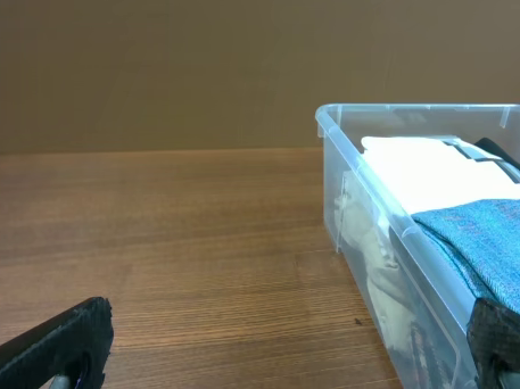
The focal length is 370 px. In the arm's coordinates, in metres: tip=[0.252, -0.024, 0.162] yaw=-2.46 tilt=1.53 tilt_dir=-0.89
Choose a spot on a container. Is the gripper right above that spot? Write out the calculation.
Container: pixel (418, 296)
Spot straight below the gripper: below the picture
Gap right in the picture ≈ 0.078 m
Gap up in the picture ≈ 0.093 m
Picture right, in the arm's axes = (cos(yaw), sin(yaw)) = (cos(-2.46), sin(-2.46)) = (-0.777, -0.630)
Picture up, in the arm's axes = (-sin(yaw), cos(yaw)) = (0.630, -0.777)
Move = gap right · picture right + gap up · picture up = 0.078 · (-0.777, -0.630) + 0.093 · (0.630, -0.777) = (-0.002, -0.121) m
Target = tip + move = (0.252, -0.024) + (-0.002, -0.121) = (0.250, -0.145) m
Length of the move = √((-0.002)² + (-0.121)²) = 0.121 m
Lined up (within 0.02 m)? 0.121 ≥ 0.02, so no
